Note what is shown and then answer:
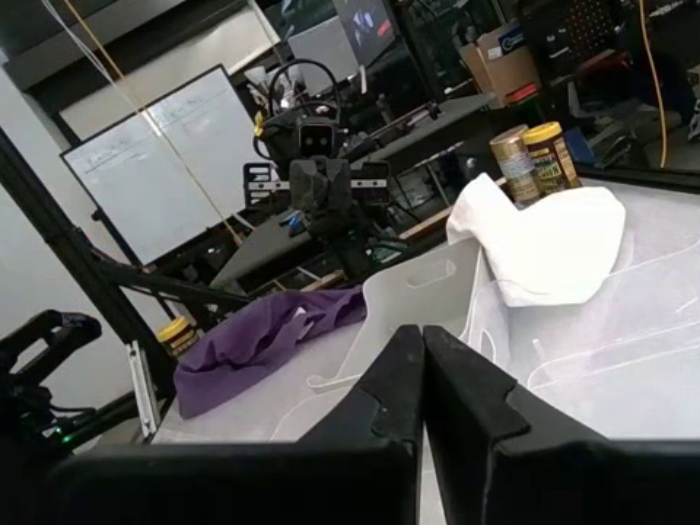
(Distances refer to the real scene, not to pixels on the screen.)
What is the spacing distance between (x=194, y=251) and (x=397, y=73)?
104.03 inches

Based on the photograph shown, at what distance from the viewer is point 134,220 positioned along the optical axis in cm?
346.1

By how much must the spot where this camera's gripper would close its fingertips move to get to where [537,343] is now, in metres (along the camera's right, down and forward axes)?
(0.145, 0.052, 0.293)

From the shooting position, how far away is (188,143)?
336.9 centimetres

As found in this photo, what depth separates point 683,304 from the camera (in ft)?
1.14

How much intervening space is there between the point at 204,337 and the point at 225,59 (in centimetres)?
334.8

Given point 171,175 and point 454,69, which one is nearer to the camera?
point 454,69

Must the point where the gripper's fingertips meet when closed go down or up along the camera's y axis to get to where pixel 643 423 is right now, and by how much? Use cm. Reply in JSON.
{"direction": "down", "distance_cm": 8.0}

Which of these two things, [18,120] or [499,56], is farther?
[18,120]

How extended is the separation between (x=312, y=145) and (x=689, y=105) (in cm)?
320.4

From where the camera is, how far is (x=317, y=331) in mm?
682

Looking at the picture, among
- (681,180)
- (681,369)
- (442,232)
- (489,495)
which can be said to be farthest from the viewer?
(442,232)

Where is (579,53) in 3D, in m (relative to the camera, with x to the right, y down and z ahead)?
(1.116, -1.017, 2.220)

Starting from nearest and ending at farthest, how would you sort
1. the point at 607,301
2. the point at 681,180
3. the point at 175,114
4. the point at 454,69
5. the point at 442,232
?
the point at 607,301 < the point at 681,180 < the point at 442,232 < the point at 454,69 < the point at 175,114

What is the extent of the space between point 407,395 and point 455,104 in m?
1.20

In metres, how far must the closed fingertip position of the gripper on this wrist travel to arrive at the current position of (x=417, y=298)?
0.42

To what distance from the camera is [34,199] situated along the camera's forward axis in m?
0.70

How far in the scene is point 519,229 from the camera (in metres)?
0.44

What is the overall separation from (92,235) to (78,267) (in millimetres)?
3096

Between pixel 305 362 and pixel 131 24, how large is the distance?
366.0 cm

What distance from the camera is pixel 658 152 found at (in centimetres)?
289.1

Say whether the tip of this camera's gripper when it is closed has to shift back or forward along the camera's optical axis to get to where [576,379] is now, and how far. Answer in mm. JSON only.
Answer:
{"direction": "forward", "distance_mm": 229}

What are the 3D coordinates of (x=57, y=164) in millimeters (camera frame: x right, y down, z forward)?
(-2038, -689, 3432)

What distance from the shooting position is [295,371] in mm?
621

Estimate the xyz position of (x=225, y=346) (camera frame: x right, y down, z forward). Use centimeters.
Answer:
(-17.1, 11.6, 66.9)

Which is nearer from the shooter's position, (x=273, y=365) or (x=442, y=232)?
(x=273, y=365)

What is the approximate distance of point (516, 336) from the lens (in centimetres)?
42.5
